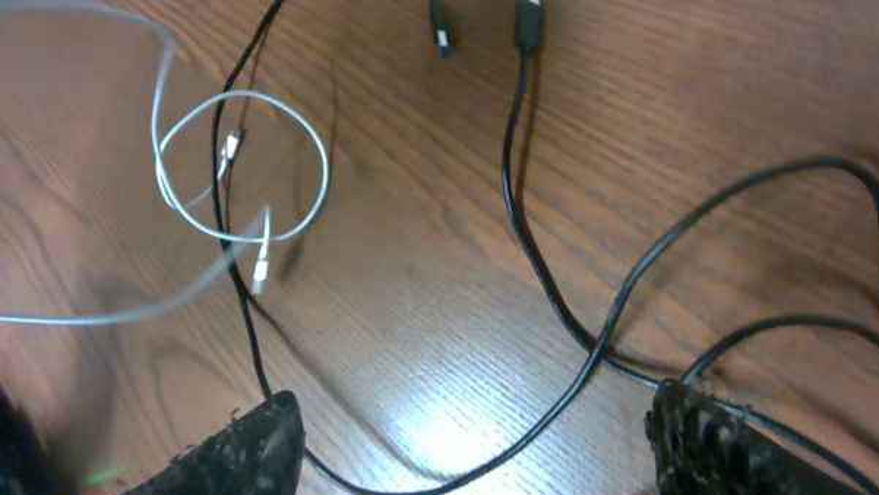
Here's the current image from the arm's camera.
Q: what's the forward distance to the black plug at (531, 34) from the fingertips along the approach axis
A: approx. 237 mm
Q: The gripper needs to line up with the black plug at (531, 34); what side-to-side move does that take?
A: 38 mm to the right
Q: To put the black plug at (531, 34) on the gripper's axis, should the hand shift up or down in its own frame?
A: up
